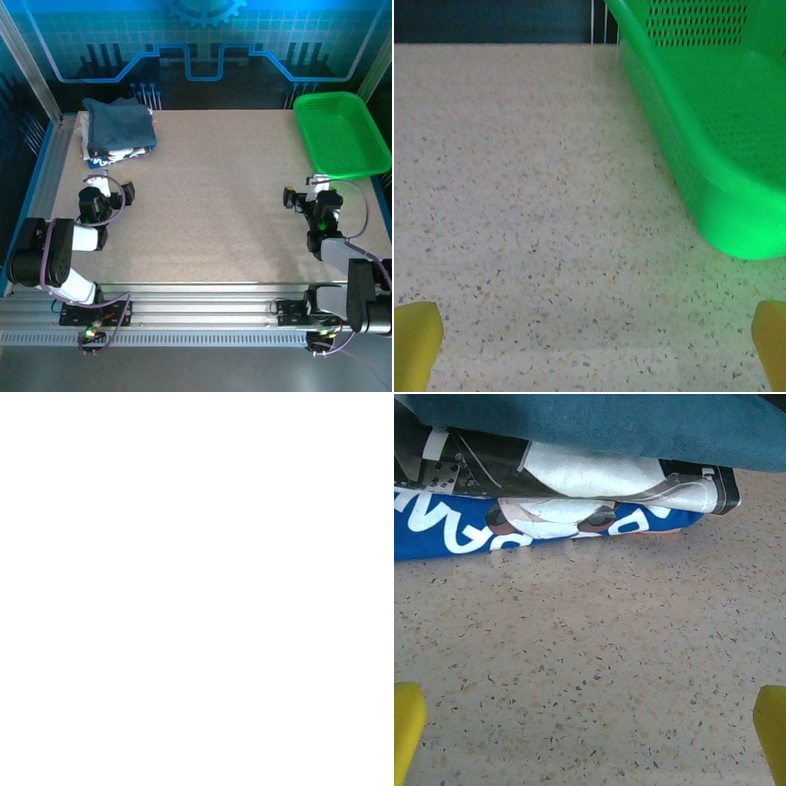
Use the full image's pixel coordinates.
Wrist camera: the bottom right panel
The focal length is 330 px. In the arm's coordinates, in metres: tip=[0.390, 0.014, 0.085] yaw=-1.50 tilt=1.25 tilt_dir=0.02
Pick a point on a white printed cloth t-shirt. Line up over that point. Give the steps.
White printed cloth t-shirt: at (567, 466)
Where the gripper would land: (560, 773)
Offset right in the image: about -0.013 m, ignoring height (the point only appears right of the landing spot because of the viewpoint)
Offset up in the image: about 0.126 m
Image right, in the arm's axes = (cos(yaw), sin(yaw)) = (cos(-1.50), sin(-1.50)) = (0.071, -0.997)
Image up, in the arm's axes = (-sin(yaw), cos(yaw)) = (0.997, 0.071)
Move = offset right * image right + offset up * image up = -0.013 * (0.071, -0.997) + 0.126 * (0.997, 0.071) = (0.125, 0.022) m
Target = tip + move = (0.390, 0.014) + (0.125, 0.022) = (0.515, 0.036) m
Distance to move = sqrt(0.125^2 + 0.022^2) = 0.127 m
Lined up to begin with (within 0.02 m)? 0.127 >= 0.02, so no
